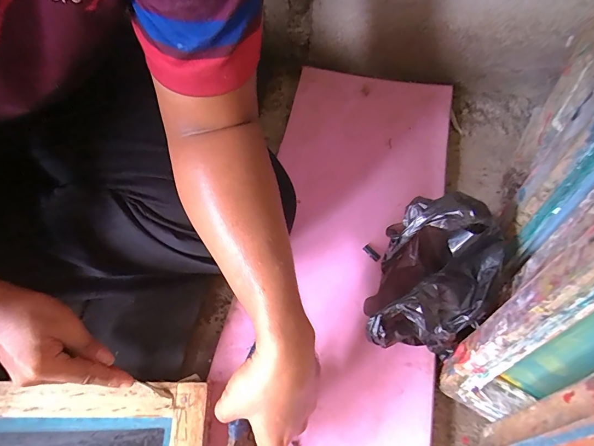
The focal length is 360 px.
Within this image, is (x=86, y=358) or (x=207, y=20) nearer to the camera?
(x=207, y=20)

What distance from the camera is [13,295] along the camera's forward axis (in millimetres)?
348

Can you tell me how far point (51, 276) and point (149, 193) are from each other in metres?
0.174

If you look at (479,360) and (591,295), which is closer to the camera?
(591,295)

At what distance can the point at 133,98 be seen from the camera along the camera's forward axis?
1.330ft

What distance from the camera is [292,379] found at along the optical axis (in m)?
0.310

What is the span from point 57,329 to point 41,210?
166 millimetres

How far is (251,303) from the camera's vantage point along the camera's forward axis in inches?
12.86

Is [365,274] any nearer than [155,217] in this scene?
No

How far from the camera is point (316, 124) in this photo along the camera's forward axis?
0.612 m

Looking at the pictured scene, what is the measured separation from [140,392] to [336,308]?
9.95 inches

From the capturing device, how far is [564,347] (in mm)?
366

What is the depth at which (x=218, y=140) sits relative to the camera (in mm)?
335

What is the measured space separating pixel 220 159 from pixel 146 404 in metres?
0.286

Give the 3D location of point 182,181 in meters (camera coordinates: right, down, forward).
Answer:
(-0.114, -0.042, 0.352)

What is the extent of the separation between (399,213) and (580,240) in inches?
9.92

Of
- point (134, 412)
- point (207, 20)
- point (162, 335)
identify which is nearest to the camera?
point (207, 20)

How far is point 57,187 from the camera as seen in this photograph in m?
0.446

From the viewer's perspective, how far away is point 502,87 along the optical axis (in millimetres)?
614

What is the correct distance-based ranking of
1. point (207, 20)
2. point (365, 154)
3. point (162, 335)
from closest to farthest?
point (207, 20), point (162, 335), point (365, 154)

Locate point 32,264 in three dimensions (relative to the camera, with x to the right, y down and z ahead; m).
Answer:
(-0.325, 0.051, 0.433)

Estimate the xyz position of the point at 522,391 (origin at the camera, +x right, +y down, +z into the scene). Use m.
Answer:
(0.262, 0.196, 0.416)
